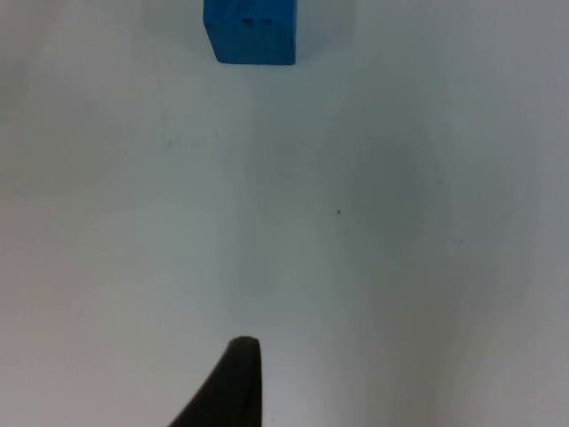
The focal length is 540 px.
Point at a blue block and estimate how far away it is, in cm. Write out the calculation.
Location: (249, 32)
Endpoints: (206, 32), (295, 32)
Span in pixels = 295 - 206 = 89 px
Real span ~ 5.0 cm
Depth = focal length * real span / span in pixels = 540 * 5.0 / 89 = 30.3 cm
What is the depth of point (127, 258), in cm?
33.1
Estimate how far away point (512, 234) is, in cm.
32.3
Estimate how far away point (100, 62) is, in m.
0.35
